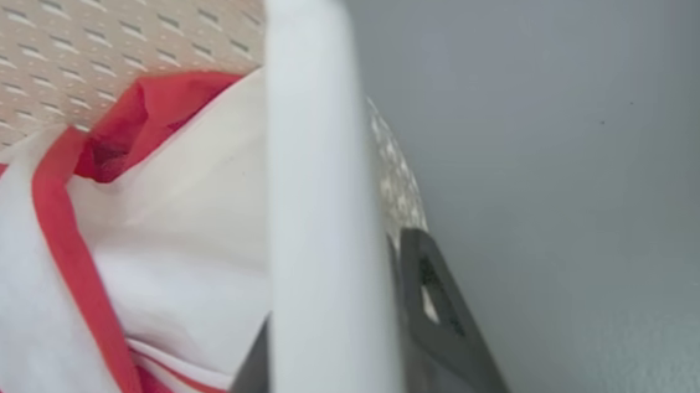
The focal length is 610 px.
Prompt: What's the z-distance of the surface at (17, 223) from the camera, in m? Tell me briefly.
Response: The depth is 0.168 m.

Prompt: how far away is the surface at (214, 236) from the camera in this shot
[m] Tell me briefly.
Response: It's 0.175 m away.

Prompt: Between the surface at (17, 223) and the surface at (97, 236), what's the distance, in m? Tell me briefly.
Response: Best guess: 0.021 m.

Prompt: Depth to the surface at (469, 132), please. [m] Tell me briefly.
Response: 0.220 m, roughly.

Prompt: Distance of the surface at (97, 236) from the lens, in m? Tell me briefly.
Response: I'd estimate 0.175 m.

